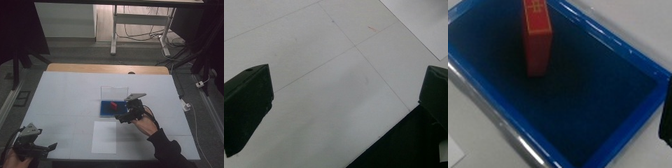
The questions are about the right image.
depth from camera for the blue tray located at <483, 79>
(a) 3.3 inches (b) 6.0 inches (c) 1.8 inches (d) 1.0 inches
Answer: (b) 6.0 inches
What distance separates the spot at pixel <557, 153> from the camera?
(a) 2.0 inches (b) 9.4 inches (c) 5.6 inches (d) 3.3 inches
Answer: (c) 5.6 inches
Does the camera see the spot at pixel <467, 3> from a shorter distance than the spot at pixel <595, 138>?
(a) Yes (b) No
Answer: (b) No
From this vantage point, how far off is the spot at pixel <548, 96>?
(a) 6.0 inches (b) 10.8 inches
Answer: (a) 6.0 inches
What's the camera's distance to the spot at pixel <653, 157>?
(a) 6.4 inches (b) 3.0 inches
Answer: (a) 6.4 inches
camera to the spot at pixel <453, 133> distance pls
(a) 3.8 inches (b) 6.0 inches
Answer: (b) 6.0 inches
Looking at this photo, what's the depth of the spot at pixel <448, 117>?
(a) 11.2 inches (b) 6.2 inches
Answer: (b) 6.2 inches
